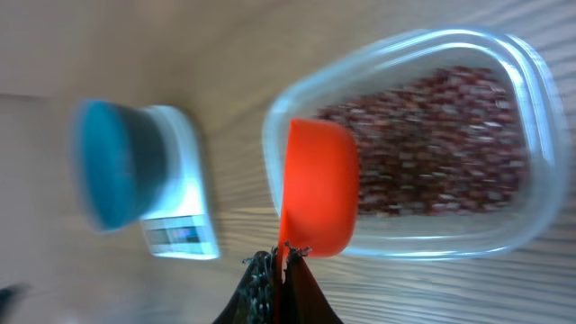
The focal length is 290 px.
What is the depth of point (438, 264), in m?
0.216
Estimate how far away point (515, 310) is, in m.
0.188
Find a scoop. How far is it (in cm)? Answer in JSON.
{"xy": [320, 166], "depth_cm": 11.6}
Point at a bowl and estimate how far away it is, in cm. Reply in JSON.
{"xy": [402, 58], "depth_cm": 15.8}
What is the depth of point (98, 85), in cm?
60.5
